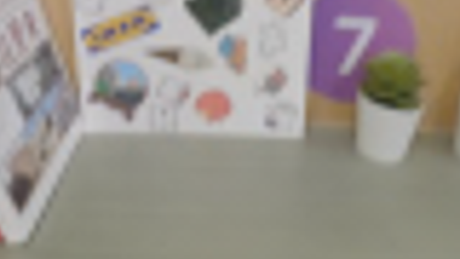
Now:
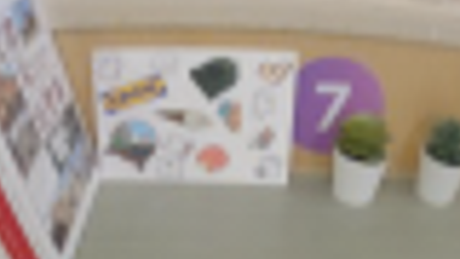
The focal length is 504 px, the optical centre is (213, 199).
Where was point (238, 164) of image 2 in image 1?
[244, 112]
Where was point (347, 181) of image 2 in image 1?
[374, 135]
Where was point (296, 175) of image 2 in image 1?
[313, 128]
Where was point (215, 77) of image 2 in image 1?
[215, 8]
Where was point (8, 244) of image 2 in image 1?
out of view
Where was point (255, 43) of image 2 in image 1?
out of view
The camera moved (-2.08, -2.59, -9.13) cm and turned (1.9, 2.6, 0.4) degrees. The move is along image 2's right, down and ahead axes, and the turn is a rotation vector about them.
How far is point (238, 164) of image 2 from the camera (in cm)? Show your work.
In image 1: (244, 112)
Lens distortion: small
Without the rotation = (244, 112) rotated by (-1.9, -2.6, -0.4) degrees = (220, 129)
Parallax in y = 129 − 164 = -35 px
Pixels from centre = 129 − 199 = -70 px
Depth = (focal length × move down − pixels from centre × move ahead) ÷ parallax = (504 × (-2.59) − (-70) × (-9.13)) ÷ (-35) = (-1305.36 − 639.1) ÷ (-35) = -1944.46 ÷ (-35) = 55.6 cm
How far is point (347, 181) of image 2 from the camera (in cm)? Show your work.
In image 1: (374, 135)
Lens distortion: too large to triangulate
Estimated depth ≈ 52.9 cm
